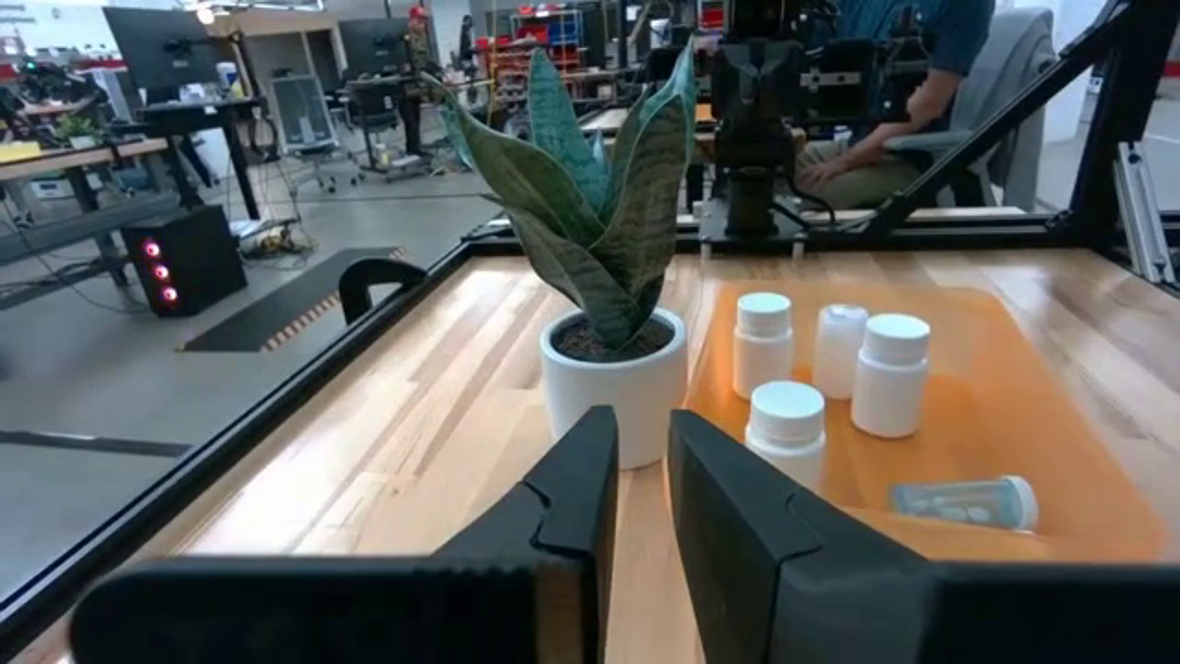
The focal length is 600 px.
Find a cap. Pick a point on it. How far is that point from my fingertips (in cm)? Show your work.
Where the fingertips would meet: pixel (650, 441), depth ≈ 11.0 cm
Cap: pixel (784, 403), depth ≈ 29.6 cm
Ahead = object depth - fingertip depth = 29.6 - 11.0 = 18.6 cm
Right of the fingertips ≈ 8.4 cm
Down from the fingertips ≈ 1.3 cm
Straight-line distance = sqrt(ahead^2 + right^2 + down^2) = sqrt(18.6^2 + 8.4^2 + 1.3^2) = 20.5 cm
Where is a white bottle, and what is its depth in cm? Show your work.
Pixel: (891, 360)
Opposite edges: (882, 436), (899, 314)
Size in pixels = sqrt((899 - 882)^2 + (436 - 314)^2) = 123 px
Real size ≈ 7.7 cm
Depth = focal length * real size / size in pixels = 600 * 7.7 / 123 = 37.6 cm
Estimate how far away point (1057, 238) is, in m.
0.64
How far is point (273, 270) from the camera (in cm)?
323.9
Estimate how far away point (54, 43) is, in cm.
310.1
